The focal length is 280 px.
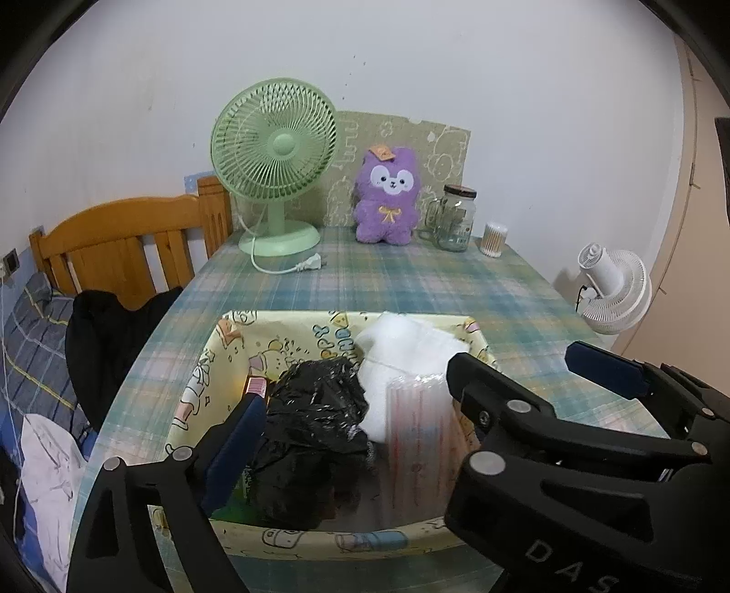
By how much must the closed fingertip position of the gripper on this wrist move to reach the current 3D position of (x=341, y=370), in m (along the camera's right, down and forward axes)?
(-0.014, -0.007, 0.022)

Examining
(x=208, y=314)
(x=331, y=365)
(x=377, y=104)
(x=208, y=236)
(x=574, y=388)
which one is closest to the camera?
(x=331, y=365)

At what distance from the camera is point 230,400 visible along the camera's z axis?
17.6 centimetres

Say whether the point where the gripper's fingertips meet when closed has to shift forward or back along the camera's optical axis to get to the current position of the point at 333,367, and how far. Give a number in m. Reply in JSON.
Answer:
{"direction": "forward", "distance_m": 0.019}

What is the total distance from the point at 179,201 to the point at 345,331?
2.000 ft

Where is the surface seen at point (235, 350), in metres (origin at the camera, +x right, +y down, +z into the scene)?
(-0.098, 0.023, 0.190)

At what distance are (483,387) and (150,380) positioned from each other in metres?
0.32

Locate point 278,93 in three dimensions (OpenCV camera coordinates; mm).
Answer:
(-134, -336, 302)

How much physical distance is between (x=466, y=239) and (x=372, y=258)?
0.715ft

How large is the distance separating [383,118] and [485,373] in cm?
61.7

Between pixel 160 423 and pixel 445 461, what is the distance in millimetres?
252

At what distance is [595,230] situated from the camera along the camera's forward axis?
682mm

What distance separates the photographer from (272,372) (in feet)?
0.72

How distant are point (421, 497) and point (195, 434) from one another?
141mm

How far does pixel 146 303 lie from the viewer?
668 millimetres

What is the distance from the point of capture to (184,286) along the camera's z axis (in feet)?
2.15

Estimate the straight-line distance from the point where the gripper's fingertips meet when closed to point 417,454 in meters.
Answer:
0.07

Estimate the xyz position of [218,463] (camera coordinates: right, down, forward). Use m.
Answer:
(-0.044, 0.043, 0.067)

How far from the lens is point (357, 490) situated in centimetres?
18.1

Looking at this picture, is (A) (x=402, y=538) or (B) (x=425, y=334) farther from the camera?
(B) (x=425, y=334)

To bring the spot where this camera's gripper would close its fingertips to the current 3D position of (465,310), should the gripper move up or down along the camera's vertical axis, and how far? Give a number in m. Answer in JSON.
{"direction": "up", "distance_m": 0.048}

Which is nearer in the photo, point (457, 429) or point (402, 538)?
point (402, 538)

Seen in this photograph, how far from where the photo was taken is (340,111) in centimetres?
48.3

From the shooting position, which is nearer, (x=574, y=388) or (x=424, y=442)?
(x=424, y=442)

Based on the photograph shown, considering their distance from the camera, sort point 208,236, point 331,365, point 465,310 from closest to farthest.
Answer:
point 331,365, point 465,310, point 208,236

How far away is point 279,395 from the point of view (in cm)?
13.7

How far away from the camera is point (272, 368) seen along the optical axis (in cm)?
21.7
